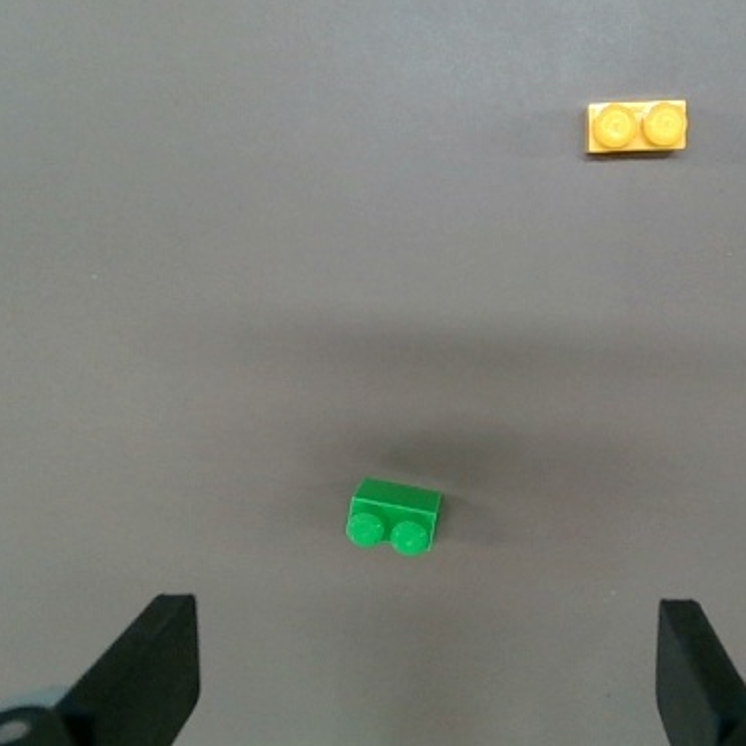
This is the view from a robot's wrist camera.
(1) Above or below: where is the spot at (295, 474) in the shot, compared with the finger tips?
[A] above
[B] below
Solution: [A] above
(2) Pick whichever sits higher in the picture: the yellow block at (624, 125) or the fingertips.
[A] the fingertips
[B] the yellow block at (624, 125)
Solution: [B] the yellow block at (624, 125)
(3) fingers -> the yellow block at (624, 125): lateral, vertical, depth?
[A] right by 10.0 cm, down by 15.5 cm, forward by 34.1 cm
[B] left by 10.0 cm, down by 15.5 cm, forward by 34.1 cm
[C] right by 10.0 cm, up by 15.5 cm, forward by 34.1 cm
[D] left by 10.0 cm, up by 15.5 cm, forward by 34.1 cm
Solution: [C] right by 10.0 cm, up by 15.5 cm, forward by 34.1 cm
